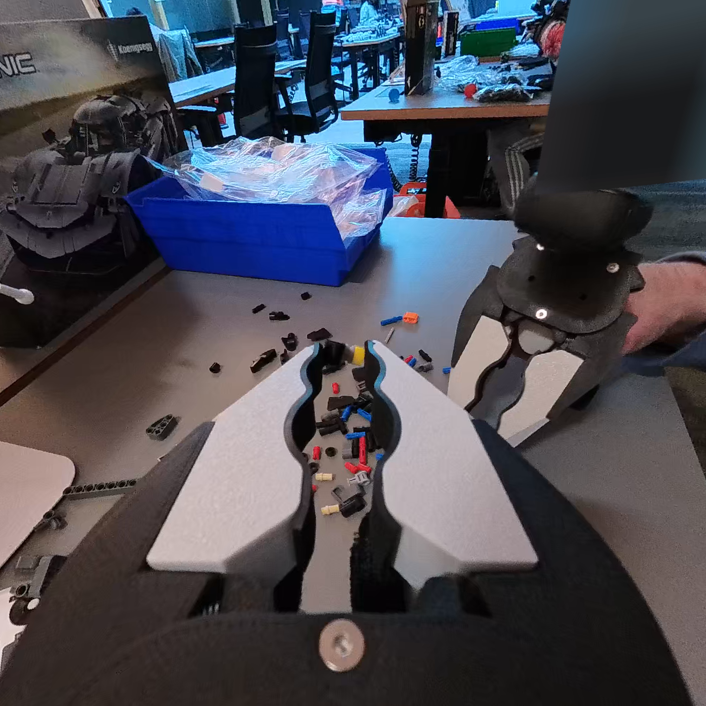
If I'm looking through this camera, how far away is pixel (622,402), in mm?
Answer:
300
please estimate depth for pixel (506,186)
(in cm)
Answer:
186.9
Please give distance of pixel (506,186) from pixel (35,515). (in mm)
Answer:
2073
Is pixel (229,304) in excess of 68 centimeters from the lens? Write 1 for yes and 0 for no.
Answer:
0
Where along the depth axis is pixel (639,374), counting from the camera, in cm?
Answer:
32.1
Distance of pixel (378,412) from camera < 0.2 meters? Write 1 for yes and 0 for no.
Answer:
1
